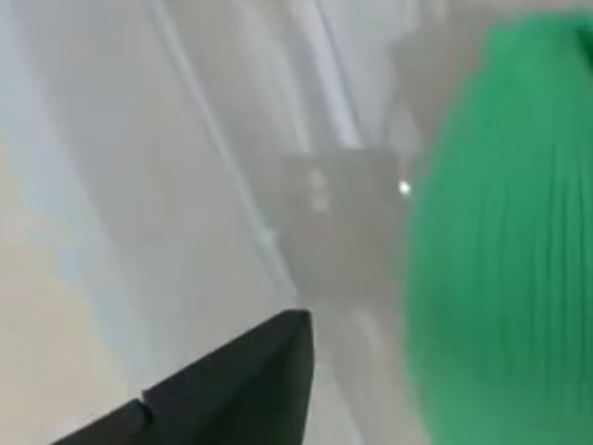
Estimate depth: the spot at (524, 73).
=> 10.5 cm.
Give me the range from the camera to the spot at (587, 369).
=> 10.2 cm.
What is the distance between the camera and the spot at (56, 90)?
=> 16.3 cm.
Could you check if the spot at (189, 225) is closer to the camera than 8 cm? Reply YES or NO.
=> NO.
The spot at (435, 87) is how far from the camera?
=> 14.2 cm.
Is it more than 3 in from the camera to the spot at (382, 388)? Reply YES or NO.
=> YES.
